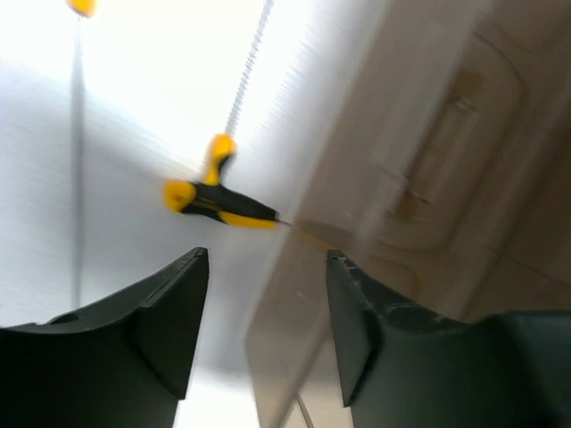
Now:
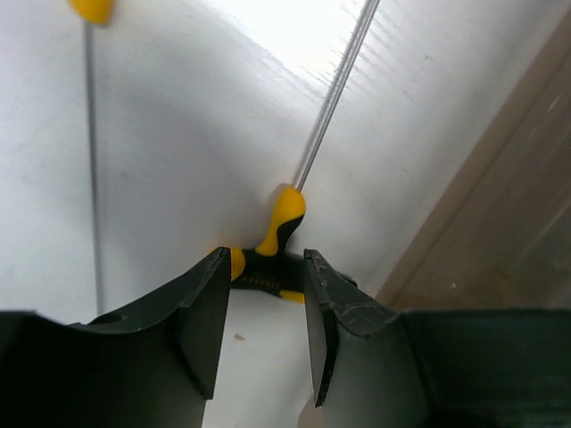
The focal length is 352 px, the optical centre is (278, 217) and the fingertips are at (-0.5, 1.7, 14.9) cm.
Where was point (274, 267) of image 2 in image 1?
[215, 194]
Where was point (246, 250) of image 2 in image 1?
[194, 183]
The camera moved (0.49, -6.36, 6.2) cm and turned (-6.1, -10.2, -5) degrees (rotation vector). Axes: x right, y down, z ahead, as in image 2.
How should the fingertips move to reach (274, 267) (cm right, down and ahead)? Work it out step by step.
Same point in image 1: (215, 194)
Lens distortion: small
With the camera's turn undone = (215, 194) rotated by (6.1, 10.2, 5) degrees = (282, 154)
Shift in y = 154 − 267 = -113 px
Pixels from centre = 154 − 217 = -63 px
Depth = (focal length × move down − pixels from centre × move ahead) / shift = (352 × (-6.36) − (-63) × 6.2) / (-113) = (-2238.72 − (-390.6)) / (-113) = -1848.12 / (-113) = 16.4 cm
Right of the camera = (x − centre x) × depth / focal length = (274 − 278) × 16.4 / 352 = -0.2 cm
Down from the camera = (y − centre y) × depth / focal length = (267 − 217) × 16.4 / 352 = 2.3 cm
Offset = (right, down, depth) − fingertips = (-0.2, 2.3, 16.4) − (-0.5, 1.7, 14.9) = (0.3, 0.6, 1.5) cm
Between the fingers? maybe
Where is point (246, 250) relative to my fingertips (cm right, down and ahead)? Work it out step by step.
Same point in image 1: (194, 183)
Lens distortion: small
With the camera's turn undone = (194, 183) rotated by (6.1, 10.2, 5) degrees = (262, 141)
Shift in y = 141 − 250 = -109 px
Pixels from centre = 141 − 217 = -76 px
Depth = (focal length × move down − pixels from centre × move ahead) / shift = (352 × (-6.36) − (-76) × 6.2) / (-109) = (-2238.72 − (-471.2)) / (-109) = -1767.52 / (-109) = 16.2 cm
Right of the camera = (x − centre x) × depth / focal length = (246 − 278) × 16.2 / 352 = -1.5 cm
Down from the camera = (y − centre y) × depth / focal length = (250 − 217) × 16.2 / 352 = 1.5 cm
Offset = (right, down, depth) − fingertips = (-1.5, 1.5, 16.2) − (-0.5, 1.7, 14.9) = (-1.0, -0.2, 1.3) cm
Between the fingers? maybe
